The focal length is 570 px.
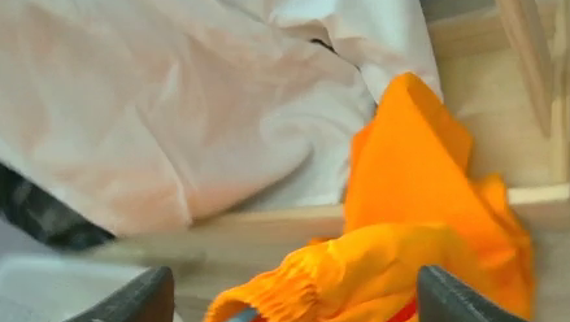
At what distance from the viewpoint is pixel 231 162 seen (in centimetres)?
59.2

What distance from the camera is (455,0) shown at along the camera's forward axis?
0.689 meters

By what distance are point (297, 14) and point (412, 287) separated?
30.5 cm

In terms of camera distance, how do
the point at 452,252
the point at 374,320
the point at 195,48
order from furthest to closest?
the point at 195,48 → the point at 452,252 → the point at 374,320

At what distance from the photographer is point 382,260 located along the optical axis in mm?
304

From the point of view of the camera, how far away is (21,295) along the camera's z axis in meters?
0.750

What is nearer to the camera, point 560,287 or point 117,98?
point 560,287

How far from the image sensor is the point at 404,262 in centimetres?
31.4

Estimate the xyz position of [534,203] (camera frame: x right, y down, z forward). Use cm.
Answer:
(19.8, 3.4, 43.9)

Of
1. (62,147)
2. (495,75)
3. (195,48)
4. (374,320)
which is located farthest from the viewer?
(495,75)

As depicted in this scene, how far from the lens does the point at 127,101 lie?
20.46 inches

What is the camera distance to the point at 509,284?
1.359ft

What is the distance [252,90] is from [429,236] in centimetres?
30.0

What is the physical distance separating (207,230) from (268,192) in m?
0.083

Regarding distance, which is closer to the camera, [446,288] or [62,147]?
[446,288]

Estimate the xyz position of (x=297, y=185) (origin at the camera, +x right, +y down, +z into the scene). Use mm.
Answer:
(15, 28, 639)

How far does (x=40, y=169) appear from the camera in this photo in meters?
0.475

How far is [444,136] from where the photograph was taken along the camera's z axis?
495 millimetres

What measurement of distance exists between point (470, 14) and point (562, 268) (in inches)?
11.44

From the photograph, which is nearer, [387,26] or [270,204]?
[387,26]

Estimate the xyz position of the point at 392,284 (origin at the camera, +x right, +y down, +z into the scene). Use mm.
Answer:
(61, 70, 309)

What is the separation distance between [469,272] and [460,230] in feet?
0.245

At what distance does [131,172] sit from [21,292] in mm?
355
